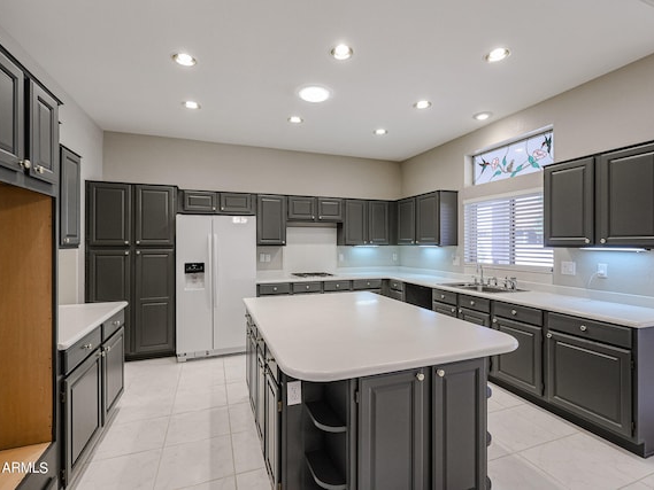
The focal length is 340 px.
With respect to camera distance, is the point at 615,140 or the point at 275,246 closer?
the point at 615,140

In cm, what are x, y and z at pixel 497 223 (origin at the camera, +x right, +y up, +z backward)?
(208, 27, -406)

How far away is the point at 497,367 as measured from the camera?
3.25 meters

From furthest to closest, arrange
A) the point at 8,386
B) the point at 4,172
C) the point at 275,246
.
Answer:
the point at 275,246 > the point at 8,386 > the point at 4,172

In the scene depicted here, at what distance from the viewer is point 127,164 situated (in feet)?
14.7

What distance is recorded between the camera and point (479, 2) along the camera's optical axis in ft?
6.64

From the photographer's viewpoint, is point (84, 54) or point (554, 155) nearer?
point (84, 54)

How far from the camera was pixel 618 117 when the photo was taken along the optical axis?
2.75 meters

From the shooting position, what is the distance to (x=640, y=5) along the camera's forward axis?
203 centimetres

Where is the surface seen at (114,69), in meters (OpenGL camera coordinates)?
(-1.79, 1.48, -2.86)

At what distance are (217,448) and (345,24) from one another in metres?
3.04

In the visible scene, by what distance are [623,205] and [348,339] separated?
7.68 feet

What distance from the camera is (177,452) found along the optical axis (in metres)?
2.34

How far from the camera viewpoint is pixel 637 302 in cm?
262

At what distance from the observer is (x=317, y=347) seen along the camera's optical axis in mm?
1592

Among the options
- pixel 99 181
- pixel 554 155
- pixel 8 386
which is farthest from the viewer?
pixel 99 181

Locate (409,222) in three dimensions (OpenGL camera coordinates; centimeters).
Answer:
(130, 36, -525)

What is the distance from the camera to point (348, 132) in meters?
4.44

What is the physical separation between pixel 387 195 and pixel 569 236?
11.1 ft

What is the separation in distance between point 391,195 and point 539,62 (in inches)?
134

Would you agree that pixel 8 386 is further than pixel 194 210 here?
No

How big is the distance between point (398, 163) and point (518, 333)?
3828 millimetres

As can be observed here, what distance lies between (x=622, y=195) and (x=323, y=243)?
12.4 feet
